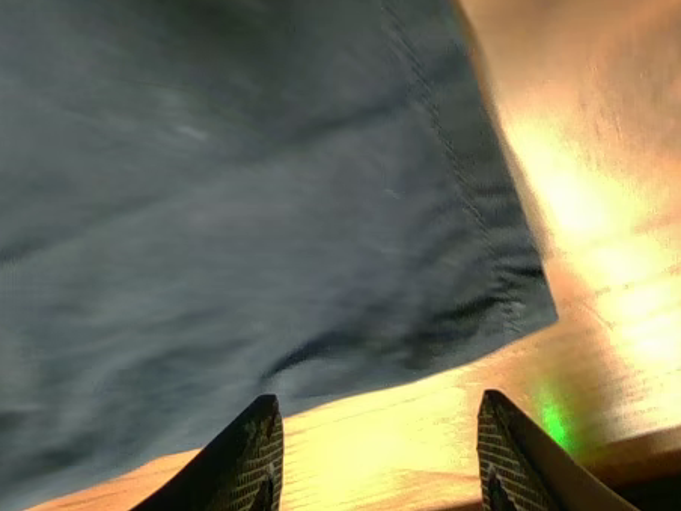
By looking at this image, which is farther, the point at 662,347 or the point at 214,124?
the point at 662,347

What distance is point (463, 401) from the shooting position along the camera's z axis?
7.35 inches

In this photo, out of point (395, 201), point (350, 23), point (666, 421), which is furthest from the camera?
point (666, 421)

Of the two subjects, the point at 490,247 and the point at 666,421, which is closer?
the point at 490,247

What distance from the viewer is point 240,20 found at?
0.10m

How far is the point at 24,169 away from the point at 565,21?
0.13m

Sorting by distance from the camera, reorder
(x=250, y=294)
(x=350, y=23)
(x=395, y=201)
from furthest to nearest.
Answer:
(x=250, y=294) > (x=395, y=201) > (x=350, y=23)

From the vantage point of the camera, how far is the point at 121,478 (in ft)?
0.78

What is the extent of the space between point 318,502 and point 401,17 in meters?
0.24

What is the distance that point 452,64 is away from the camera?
0.343 ft

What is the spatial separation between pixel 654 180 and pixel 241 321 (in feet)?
0.42

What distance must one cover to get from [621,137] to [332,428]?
0.505ft

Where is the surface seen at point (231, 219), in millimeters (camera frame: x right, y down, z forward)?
(-30, -10, 136)

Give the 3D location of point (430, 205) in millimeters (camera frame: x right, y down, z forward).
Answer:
(24, -13, 129)

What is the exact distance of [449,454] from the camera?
0.21 metres

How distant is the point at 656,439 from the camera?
7.65 inches

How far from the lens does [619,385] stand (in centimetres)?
17.3

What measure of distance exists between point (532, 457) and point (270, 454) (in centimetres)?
4.3

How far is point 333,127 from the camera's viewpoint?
116mm

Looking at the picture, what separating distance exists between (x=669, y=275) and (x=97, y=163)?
6.38 inches

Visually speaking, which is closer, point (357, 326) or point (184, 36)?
point (184, 36)

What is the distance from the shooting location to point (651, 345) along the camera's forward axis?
0.519ft

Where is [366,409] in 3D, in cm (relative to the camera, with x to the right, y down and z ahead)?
(1.1, 6.1, 19.4)
